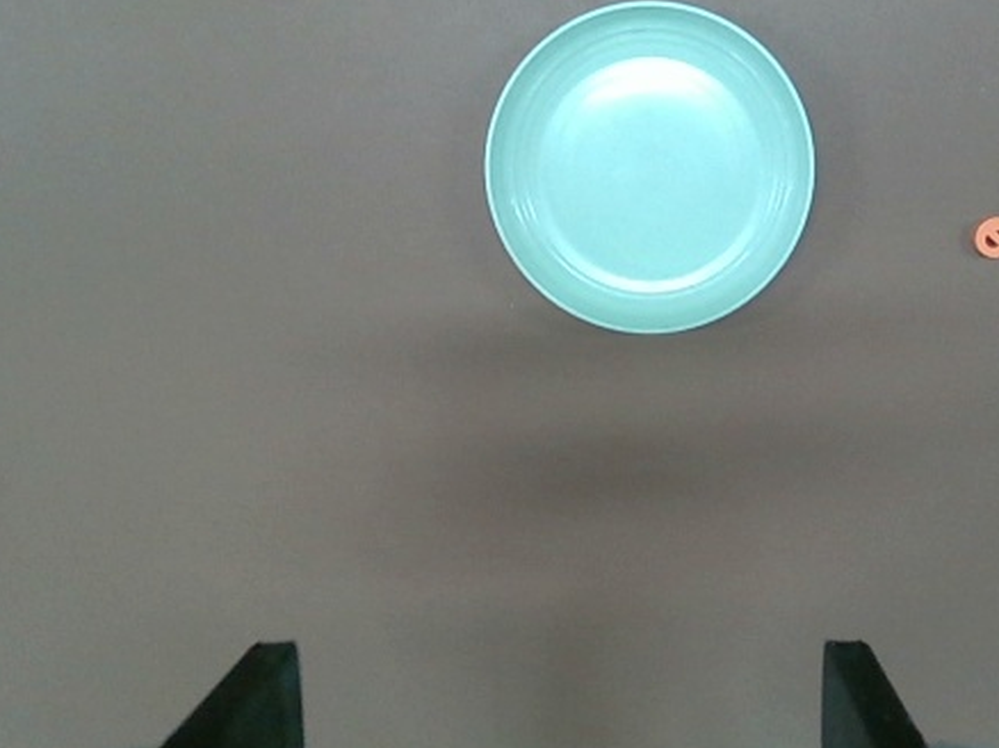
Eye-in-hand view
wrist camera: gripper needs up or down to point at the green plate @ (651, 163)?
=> up
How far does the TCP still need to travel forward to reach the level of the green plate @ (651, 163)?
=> 0.397 m
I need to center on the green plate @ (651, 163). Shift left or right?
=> right
